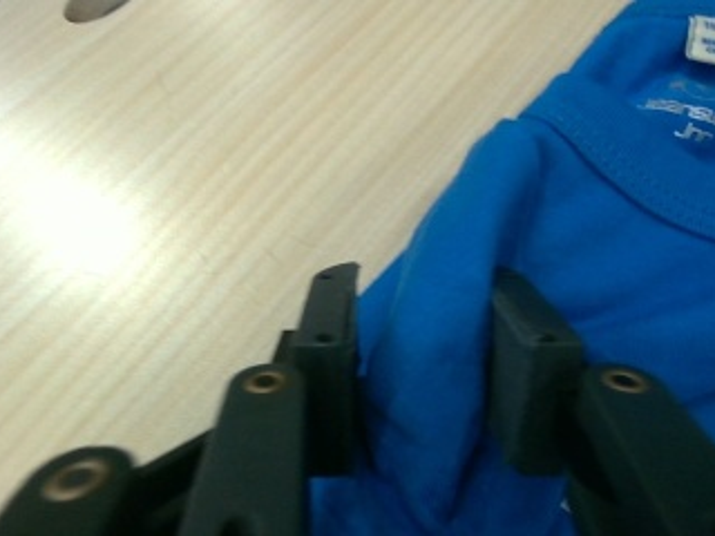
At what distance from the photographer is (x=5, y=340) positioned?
16.7 cm

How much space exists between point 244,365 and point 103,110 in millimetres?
150

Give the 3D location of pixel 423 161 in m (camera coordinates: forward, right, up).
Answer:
(0.157, 0.021, 0.034)

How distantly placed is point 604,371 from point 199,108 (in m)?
0.185

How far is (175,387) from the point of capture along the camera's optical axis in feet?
0.462

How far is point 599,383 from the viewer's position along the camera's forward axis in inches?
2.57

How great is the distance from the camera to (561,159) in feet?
0.365

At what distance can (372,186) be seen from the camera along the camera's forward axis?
0.517 feet

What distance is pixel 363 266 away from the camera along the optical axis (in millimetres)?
144

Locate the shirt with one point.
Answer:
[682, 224]

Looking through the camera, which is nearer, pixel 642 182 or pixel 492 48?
pixel 642 182

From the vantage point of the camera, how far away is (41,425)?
0.481ft

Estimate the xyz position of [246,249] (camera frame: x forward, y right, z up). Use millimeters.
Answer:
(159, -36, 6)

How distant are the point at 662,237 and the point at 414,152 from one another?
83mm

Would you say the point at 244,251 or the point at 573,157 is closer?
the point at 573,157

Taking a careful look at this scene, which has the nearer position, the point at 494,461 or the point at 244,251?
the point at 494,461

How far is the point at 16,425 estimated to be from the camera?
0.488 ft

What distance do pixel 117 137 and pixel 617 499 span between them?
21.6cm
